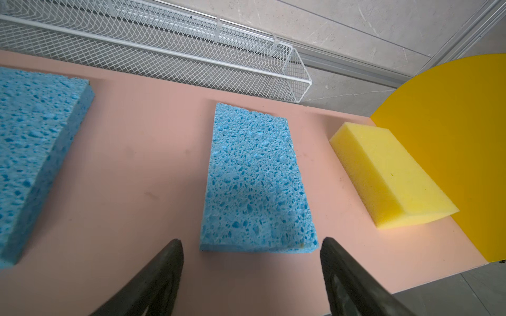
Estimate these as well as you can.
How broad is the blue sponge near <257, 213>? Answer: 7.0 centimetres
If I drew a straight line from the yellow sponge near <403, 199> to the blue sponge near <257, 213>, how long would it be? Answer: 12.6 centimetres
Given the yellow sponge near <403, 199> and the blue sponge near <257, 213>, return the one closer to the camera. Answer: the blue sponge
